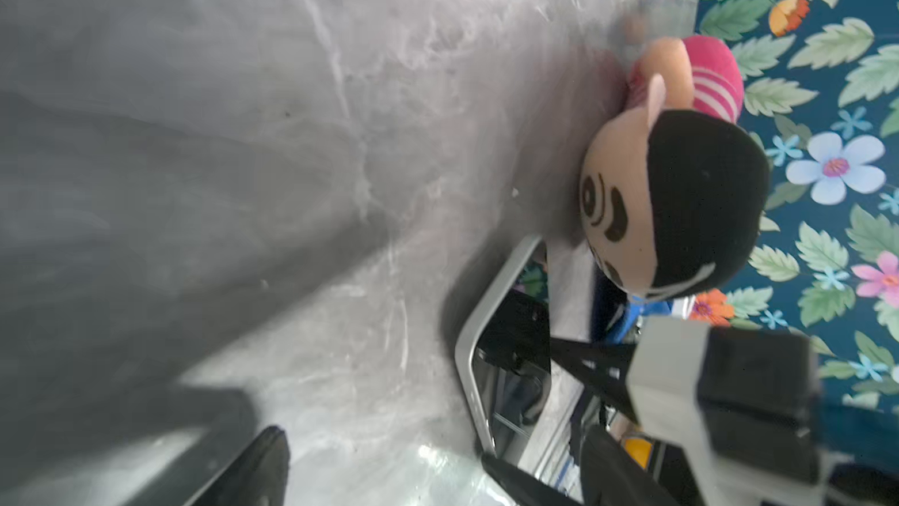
In the left-right direction, the plush doll at (x=676, y=172) is displaced from the claw by 119 millimetres right.
To be level with the plush doll at (x=676, y=172), the gripper must still advance 117 millimetres.
Relative to where the jaws point in the wrist view, the plush doll at (x=676, y=172) is 26 millimetres up.
